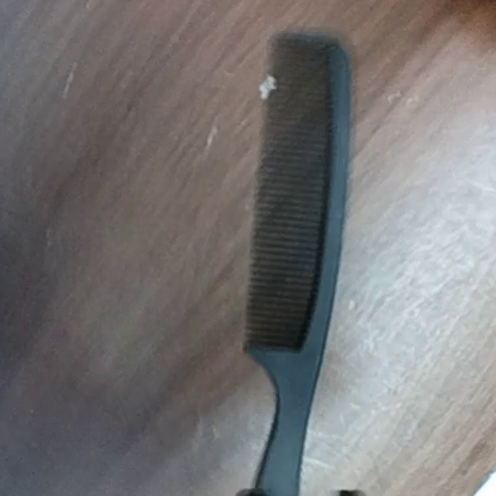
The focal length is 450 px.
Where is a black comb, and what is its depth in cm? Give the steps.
Pixel: (301, 194)
Endpoints: (250, 287), (333, 293)
Apparent span = √((333 − 250)² + (293 − 287)²) = 83 px
Actual span ≈ 2.7 cm
Distance = focal length × actual span ÷ apparent span = 450 × 2.7 ÷ 83 = 14.6 cm
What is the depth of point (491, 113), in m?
0.142
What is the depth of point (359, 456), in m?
0.154
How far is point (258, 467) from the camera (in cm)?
15.2
